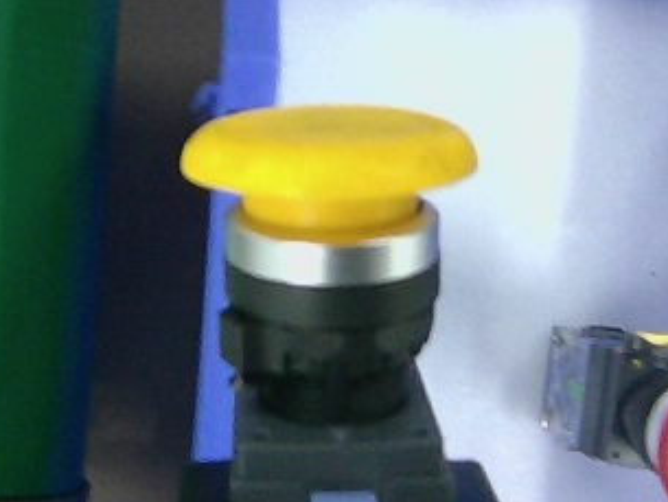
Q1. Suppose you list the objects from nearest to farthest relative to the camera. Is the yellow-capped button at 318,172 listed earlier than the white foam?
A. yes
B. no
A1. A

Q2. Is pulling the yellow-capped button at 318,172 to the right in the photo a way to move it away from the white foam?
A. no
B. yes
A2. A

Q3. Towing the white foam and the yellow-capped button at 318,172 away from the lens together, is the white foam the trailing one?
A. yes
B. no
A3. B

